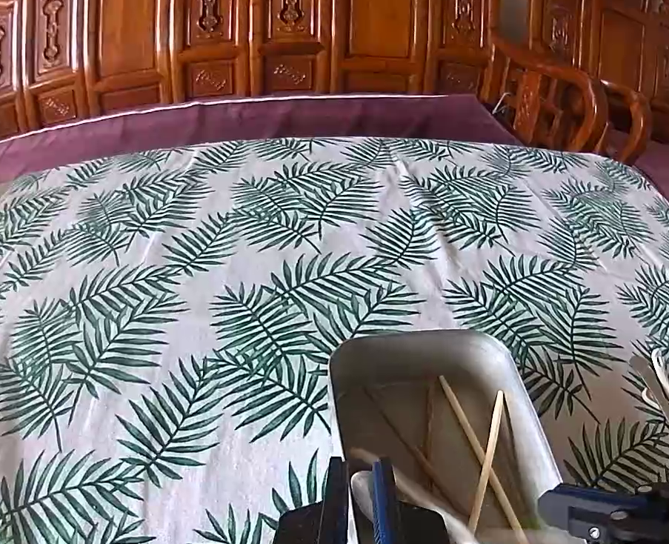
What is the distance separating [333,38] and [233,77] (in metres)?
0.292

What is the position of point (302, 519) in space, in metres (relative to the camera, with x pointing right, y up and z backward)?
(-0.008, -0.054, -0.089)

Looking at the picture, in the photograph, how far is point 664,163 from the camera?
3.559 ft

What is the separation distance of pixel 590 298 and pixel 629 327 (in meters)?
0.053

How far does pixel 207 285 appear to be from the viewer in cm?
41.1

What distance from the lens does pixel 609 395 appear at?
32.5 centimetres

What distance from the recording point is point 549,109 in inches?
36.64

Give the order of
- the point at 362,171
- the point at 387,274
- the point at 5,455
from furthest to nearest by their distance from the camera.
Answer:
the point at 362,171 > the point at 387,274 > the point at 5,455

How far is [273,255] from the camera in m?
0.446

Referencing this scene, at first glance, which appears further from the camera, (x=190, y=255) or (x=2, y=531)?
(x=190, y=255)

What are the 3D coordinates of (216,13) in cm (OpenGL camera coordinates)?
(-33.1, 73.8, -110.6)

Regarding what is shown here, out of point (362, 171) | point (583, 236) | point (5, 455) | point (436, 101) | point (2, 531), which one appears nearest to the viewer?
point (2, 531)

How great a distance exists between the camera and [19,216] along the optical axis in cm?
52.5

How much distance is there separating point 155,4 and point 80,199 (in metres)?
0.869

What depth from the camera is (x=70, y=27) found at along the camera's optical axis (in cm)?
105.0

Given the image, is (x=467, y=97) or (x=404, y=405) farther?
(x=467, y=97)

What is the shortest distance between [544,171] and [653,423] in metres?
0.455

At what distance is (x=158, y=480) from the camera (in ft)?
0.857

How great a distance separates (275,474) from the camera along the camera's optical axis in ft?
0.887

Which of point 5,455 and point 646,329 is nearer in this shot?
point 5,455

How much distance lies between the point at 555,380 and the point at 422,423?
5.00 inches

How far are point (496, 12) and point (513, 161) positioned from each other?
810 millimetres

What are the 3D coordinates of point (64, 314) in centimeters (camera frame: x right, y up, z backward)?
(-25.7, -2.9, -37.8)
